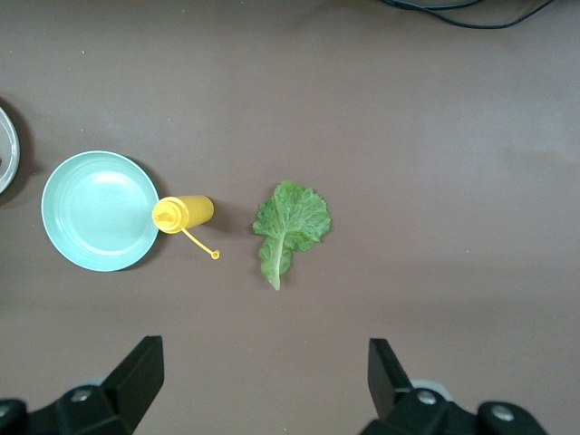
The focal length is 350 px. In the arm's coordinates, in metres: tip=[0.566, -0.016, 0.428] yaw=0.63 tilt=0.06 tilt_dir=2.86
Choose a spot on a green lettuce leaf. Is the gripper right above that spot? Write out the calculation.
Green lettuce leaf: pixel (293, 219)
Spot straight below the gripper: (292, 237)
Offset right in the image ≈ 0.003 m
Offset up in the image ≈ 0.029 m
Image right, in the arm's axes = (cos(yaw), sin(yaw)) = (cos(0.63), sin(0.63)) = (0.808, 0.589)
Image up, in the arm's axes = (-sin(yaw), cos(yaw)) = (-0.589, 0.808)
Move = offset right · image right + offset up · image up = 0.003 · (0.808, 0.589) + 0.029 · (-0.589, 0.808) = (-0.015, 0.025) m
New position = tip + move = (0.566, -0.016) + (-0.015, 0.025) = (0.551, 0.009) m
Distance to move = √((-0.015)² + 0.025²) = 0.029 m
Lined up (within 0.02 m)? 0.029 ≥ 0.02, so no
